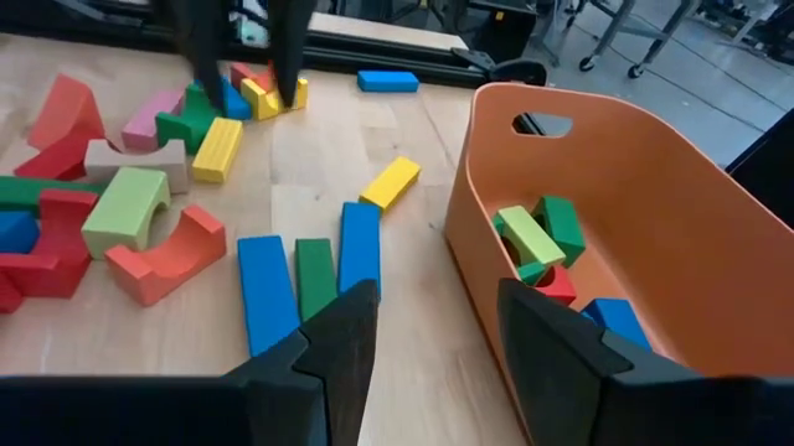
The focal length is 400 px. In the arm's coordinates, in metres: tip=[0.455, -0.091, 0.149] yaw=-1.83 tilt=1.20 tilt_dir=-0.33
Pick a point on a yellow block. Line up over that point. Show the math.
Yellow block: pixel (216, 154)
Where the gripper would land: below the image
Error right in the image ≈ -0.138 m
Error up in the image ≈ 0.204 m
Image right, in the arm's axes = (cos(yaw), sin(yaw)) = (cos(-1.83), sin(-1.83)) = (-0.256, -0.967)
Image up, in the arm's axes = (-sin(yaw), cos(yaw)) = (0.967, -0.256)
Move = error right × image right + error up × image up = -0.138 × (-0.256, -0.967) + 0.204 × (0.967, -0.256) = (0.233, 0.081) m
Goal = tip + move = (0.455, -0.091) + (0.233, 0.081) = (0.688, -0.010) m
Length of the move = √(0.233² + 0.081²) = 0.247 m
Already lined up (within 0.02 m)? 0.247 ≥ 0.02, so no
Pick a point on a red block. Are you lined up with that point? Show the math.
Red block: pixel (70, 110)
Where the gripper would land: below the image
Error right in the image ≈ -0.243 m
Error up in the image ≈ 0.208 m
Image right, in the arm's axes = (cos(yaw), sin(yaw)) = (cos(-1.83), sin(-1.83)) = (-0.256, -0.967)
Image up, in the arm's axes = (-sin(yaw), cos(yaw)) = (0.967, -0.256)
Move = error right × image right + error up × image up = -0.243 × (-0.256, -0.967) + 0.208 × (0.967, -0.256) = (0.263, 0.182) m
Goal = tip + move = (0.455, -0.091) + (0.263, 0.182) = (0.718, 0.091) m
Length of the move = √(0.263² + 0.182²) = 0.320 m
Lined up (within 0.02 m)? 0.320 ≥ 0.02, so no
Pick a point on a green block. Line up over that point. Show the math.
Green block: pixel (315, 276)
Where the gripper would land: below the image
Error right in the image ≈ -0.043 m
Error up in the image ≈ 0.103 m
Image right, in the arm's axes = (cos(yaw), sin(yaw)) = (cos(-1.83), sin(-1.83)) = (-0.256, -0.967)
Image up, in the arm's axes = (-sin(yaw), cos(yaw)) = (0.967, -0.256)
Move = error right × image right + error up × image up = -0.043 × (-0.256, -0.967) + 0.103 × (0.967, -0.256) = (0.111, 0.015) m
Goal = tip + move = (0.455, -0.091) + (0.111, 0.015) = (0.566, -0.076) m
Length of the move = √(0.111² + 0.015²) = 0.112 m
Already lined up (within 0.02 m)? 0.112 ≥ 0.02, so no
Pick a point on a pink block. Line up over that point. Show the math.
Pink block: pixel (139, 134)
Where the gripper would land: below the image
Error right in the image ≈ -0.200 m
Error up in the image ≈ 0.212 m
Image right, in the arm's axes = (cos(yaw), sin(yaw)) = (cos(-1.83), sin(-1.83)) = (-0.256, -0.967)
Image up, in the arm's axes = (-sin(yaw), cos(yaw)) = (0.967, -0.256)
Move = error right × image right + error up × image up = -0.200 × (-0.256, -0.967) + 0.212 × (0.967, -0.256) = (0.256, 0.139) m
Goal = tip + move = (0.455, -0.091) + (0.256, 0.139) = (0.711, 0.048) m
Length of the move = √(0.256² + 0.139²) = 0.291 m
Already lined up (within 0.02 m)? 0.291 ≥ 0.02, so no
